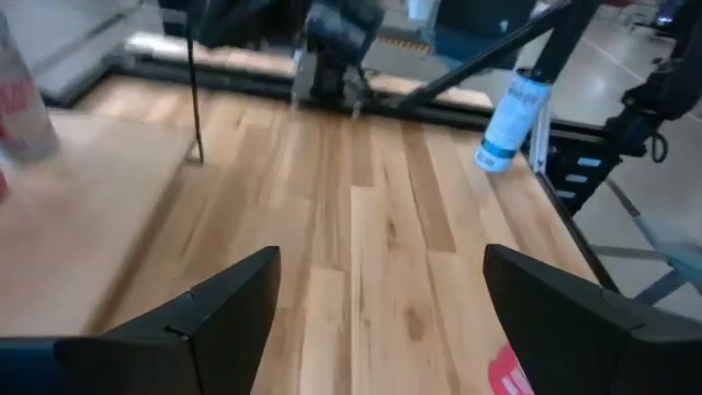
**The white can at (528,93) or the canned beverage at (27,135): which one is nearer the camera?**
canned beverage

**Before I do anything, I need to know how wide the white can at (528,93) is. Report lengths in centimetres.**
5.6

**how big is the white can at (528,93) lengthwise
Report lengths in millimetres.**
148

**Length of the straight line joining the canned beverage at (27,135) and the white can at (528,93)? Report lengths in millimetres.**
587

